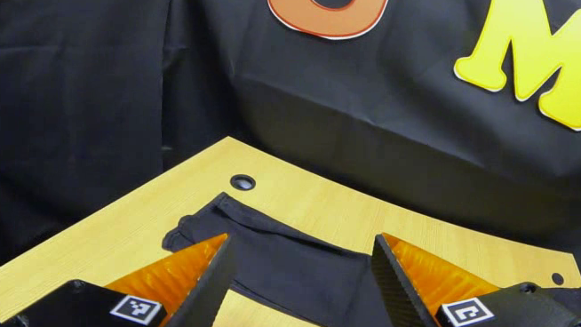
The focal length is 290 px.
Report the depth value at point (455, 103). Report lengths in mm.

Looks like 461mm.

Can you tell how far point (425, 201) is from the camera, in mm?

Looks like 584mm.

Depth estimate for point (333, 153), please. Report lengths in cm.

Approximately 61.3cm.

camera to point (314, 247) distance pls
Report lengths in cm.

Depth: 46.0cm.

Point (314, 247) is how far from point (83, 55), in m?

About 0.737m.

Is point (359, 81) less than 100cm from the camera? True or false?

true

